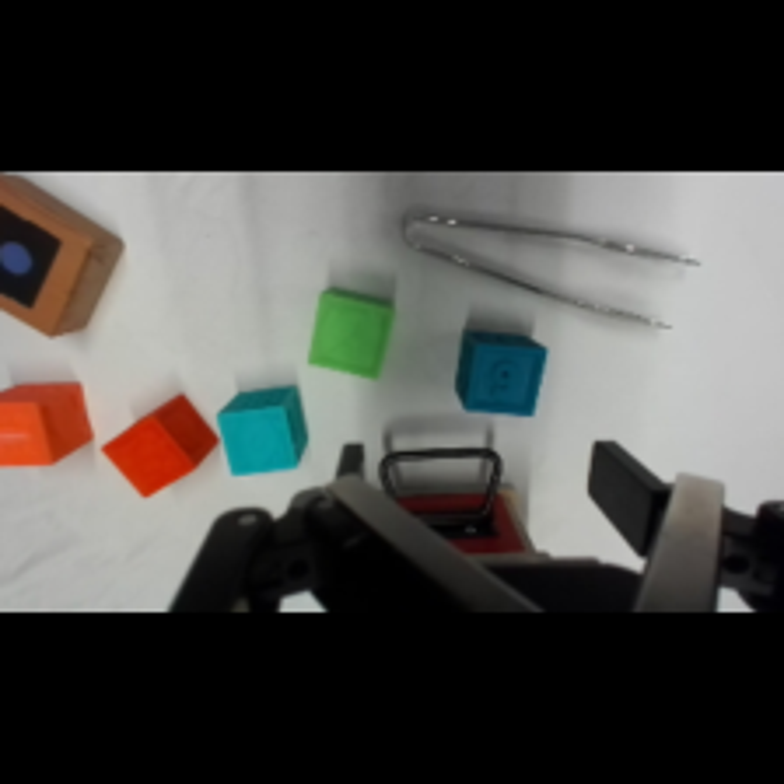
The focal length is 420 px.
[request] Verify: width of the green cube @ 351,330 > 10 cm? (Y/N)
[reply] N
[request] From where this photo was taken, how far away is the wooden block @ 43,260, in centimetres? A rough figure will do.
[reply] 31 cm from the camera.
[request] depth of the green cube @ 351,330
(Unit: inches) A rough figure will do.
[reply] 12 in.
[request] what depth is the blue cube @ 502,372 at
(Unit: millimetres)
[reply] The camera is 326 mm from the blue cube @ 502,372.
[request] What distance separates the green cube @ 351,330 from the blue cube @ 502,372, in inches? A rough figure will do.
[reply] My estimate is 5 in.
